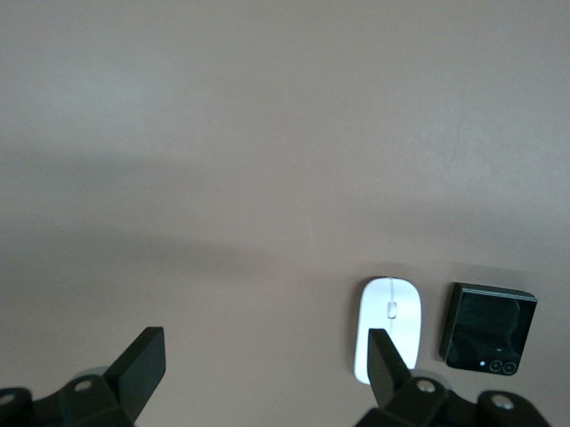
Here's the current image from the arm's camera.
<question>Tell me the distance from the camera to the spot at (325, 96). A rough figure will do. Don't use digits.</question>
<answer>Thirty-one centimetres.</answer>
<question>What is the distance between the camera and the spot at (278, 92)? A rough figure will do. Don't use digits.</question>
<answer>Thirty-one centimetres.</answer>
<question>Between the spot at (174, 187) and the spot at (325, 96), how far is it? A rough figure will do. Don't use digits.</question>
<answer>Sixteen centimetres.</answer>
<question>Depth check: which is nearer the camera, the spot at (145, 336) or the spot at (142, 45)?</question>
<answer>The spot at (145, 336).</answer>
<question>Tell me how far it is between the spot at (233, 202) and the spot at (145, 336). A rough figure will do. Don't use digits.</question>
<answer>Twenty centimetres.</answer>
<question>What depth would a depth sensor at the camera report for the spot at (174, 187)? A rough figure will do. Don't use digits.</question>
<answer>Thirty-three centimetres.</answer>
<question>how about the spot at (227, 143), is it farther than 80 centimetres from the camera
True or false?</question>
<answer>False.</answer>
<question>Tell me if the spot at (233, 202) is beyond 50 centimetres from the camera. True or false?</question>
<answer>False.</answer>
